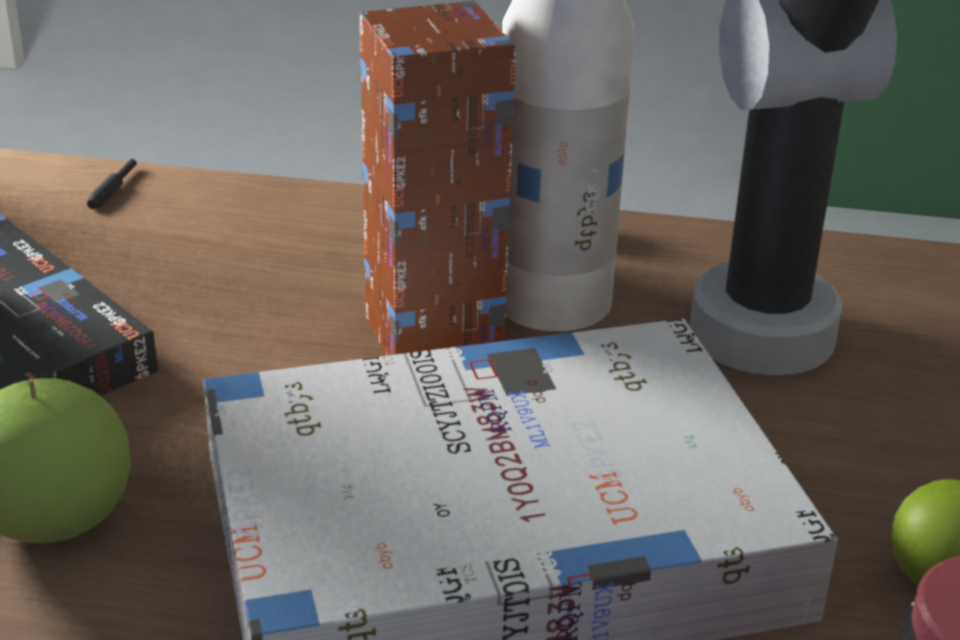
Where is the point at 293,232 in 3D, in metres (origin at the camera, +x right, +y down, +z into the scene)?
(-0.128, -0.060, 1.027)

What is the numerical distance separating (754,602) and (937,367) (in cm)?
27.5

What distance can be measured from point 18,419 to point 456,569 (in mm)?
225

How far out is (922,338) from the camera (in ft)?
3.06

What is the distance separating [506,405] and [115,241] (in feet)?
1.20

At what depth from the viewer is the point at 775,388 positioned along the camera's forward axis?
0.88m

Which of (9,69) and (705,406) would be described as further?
(9,69)

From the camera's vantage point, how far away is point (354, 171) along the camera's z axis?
2773mm

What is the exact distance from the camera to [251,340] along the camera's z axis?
91.3 cm

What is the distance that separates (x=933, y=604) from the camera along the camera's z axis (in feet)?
1.84

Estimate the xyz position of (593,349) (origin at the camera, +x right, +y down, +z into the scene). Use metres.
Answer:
(0.062, 0.016, 0.818)

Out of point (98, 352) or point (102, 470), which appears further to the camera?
point (98, 352)

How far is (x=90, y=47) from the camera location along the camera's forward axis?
10.630 feet

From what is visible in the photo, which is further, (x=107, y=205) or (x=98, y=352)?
(x=107, y=205)

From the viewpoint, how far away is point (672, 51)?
329.8cm

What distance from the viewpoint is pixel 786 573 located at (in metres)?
0.69

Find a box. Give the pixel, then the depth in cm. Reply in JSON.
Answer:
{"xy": [512, 496], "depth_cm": 71.0}

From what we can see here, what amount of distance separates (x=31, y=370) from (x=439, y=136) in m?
0.26
